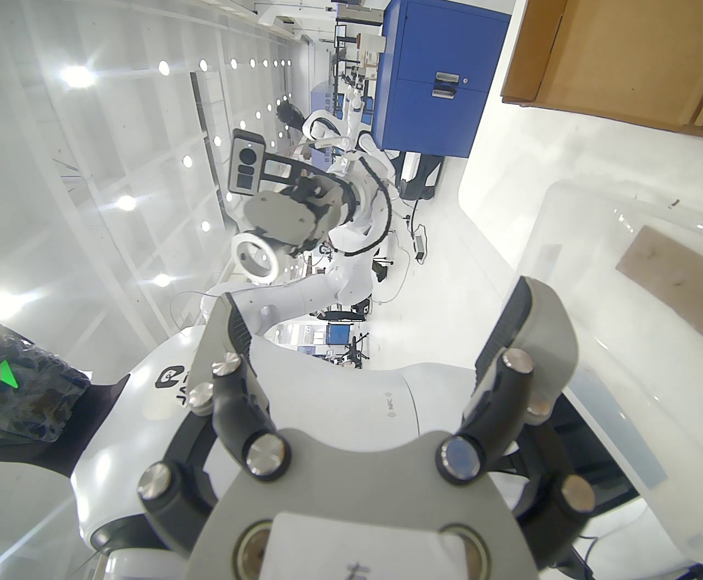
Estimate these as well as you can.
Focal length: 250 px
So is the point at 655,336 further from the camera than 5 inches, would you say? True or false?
true
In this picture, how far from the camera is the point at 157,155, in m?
3.272 metres
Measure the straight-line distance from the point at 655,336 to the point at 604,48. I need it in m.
0.365 metres
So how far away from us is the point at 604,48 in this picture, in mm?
317 millimetres
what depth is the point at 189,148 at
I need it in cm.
377.9 centimetres
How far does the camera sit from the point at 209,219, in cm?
428.0 centimetres
